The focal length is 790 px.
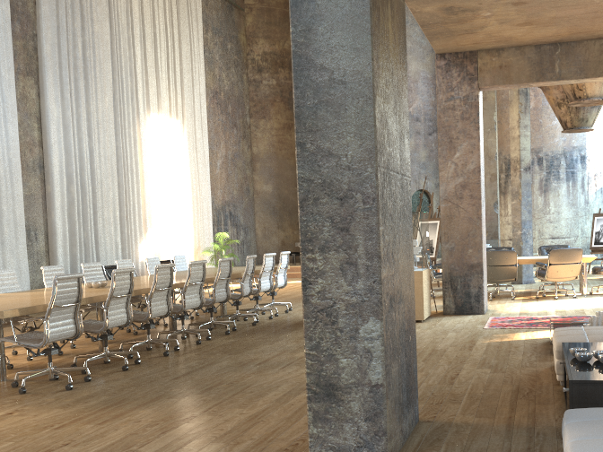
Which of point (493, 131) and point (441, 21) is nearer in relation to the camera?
point (441, 21)

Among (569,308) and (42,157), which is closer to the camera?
(569,308)

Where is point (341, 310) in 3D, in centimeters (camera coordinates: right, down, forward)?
(22, 46, 423)

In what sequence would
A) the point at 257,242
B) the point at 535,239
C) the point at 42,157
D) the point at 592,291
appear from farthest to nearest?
the point at 257,242 > the point at 535,239 > the point at 42,157 > the point at 592,291

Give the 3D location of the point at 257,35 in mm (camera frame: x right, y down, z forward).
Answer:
(-1430, -6355, 27264)

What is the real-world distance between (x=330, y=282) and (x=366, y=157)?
69cm

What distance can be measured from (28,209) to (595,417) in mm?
13521

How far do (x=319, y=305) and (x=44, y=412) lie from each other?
117 inches

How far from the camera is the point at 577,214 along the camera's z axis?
78.6ft

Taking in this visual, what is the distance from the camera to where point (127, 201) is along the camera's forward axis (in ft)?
60.8

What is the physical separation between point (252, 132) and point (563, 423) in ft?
78.8

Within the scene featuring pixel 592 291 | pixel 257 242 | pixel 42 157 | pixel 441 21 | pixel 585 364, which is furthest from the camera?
pixel 257 242

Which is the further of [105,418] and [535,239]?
[535,239]

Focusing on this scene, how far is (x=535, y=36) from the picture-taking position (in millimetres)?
10808

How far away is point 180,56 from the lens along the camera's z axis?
2176cm

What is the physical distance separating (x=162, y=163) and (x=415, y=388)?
1607cm

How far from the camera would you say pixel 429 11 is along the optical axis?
9453 mm

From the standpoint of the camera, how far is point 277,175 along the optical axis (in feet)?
89.8

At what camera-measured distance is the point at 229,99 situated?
83.4 ft

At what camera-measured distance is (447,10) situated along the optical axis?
9440 mm

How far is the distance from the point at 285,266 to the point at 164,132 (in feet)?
27.9

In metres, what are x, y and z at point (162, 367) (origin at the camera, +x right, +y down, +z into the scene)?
(-1.41, 1.44, 8.04)

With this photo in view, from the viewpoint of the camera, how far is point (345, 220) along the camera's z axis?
166 inches
